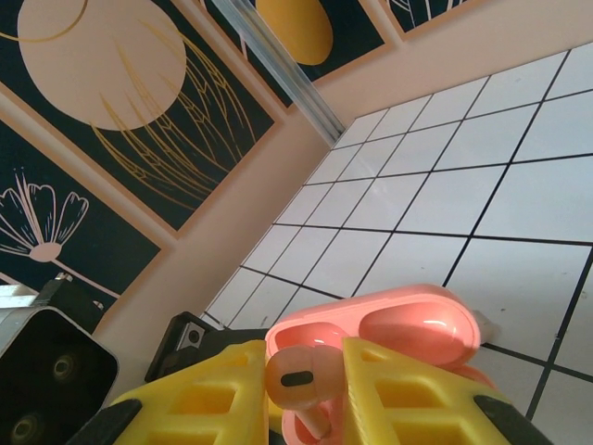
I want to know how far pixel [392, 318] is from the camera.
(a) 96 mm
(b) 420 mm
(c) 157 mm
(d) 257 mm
a
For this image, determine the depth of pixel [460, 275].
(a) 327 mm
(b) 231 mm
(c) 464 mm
a
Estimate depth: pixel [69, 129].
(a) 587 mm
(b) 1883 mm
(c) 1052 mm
a
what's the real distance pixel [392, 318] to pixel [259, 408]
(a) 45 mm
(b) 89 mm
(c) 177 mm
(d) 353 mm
a
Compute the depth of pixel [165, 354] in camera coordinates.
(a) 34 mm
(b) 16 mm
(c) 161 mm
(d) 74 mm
c
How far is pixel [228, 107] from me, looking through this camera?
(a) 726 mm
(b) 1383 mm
a
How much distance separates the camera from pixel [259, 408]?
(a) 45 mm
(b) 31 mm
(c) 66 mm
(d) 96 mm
c
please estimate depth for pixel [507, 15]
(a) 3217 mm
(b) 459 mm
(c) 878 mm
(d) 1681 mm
b
